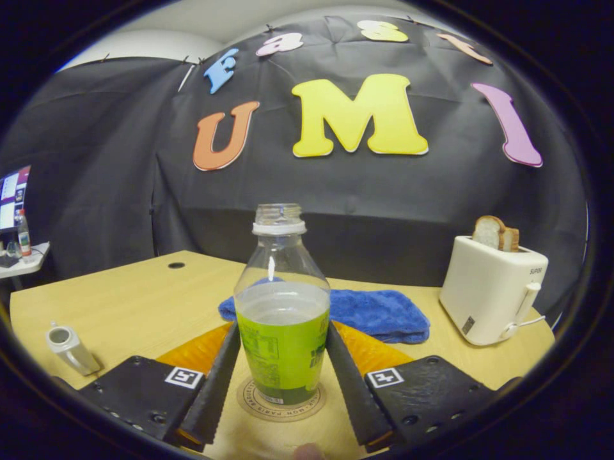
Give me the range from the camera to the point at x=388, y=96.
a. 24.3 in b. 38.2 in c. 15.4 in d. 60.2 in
c
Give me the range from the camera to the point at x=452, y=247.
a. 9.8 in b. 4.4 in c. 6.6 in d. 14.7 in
d
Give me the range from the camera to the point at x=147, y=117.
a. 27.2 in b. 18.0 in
a
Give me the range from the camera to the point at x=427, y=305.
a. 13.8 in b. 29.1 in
a
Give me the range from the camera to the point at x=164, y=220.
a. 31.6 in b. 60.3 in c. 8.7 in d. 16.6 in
a
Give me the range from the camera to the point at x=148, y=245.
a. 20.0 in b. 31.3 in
b
